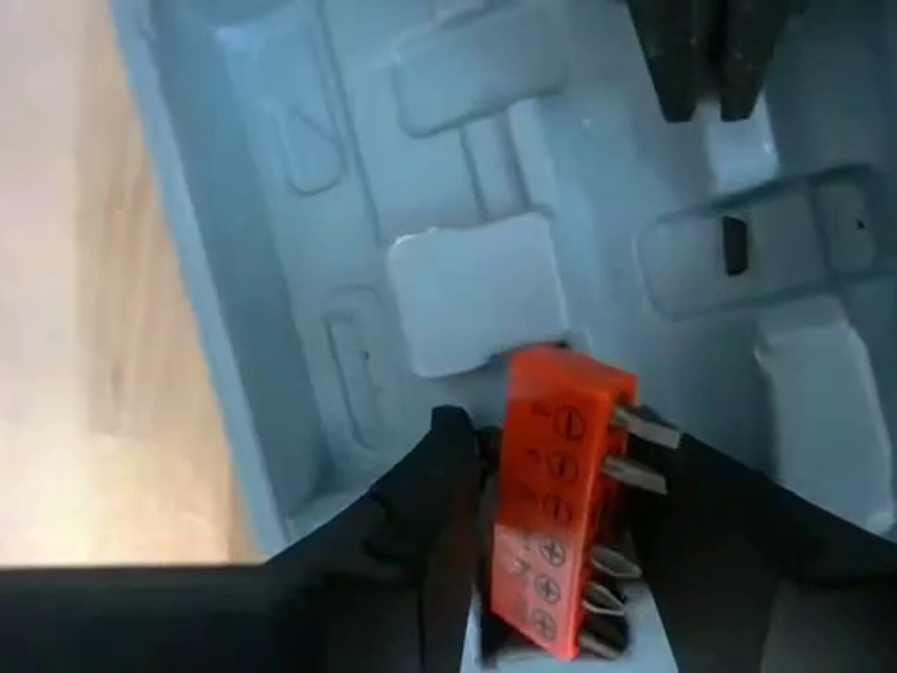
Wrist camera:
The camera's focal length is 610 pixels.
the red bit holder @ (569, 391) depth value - 8.9cm
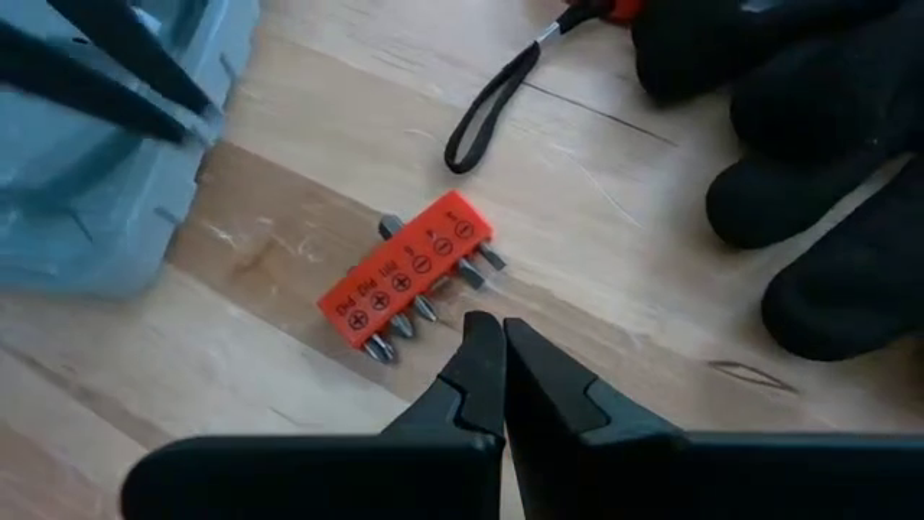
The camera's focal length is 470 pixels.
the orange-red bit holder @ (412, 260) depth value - 13.2cm
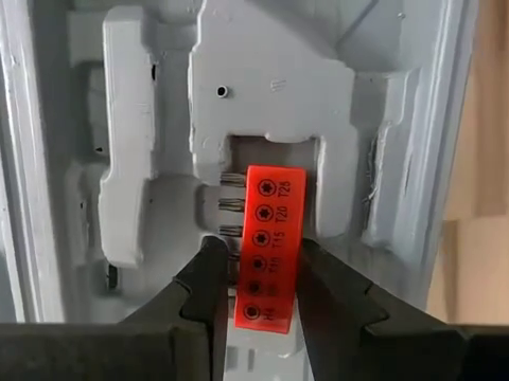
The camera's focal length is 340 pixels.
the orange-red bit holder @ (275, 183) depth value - 9.2cm
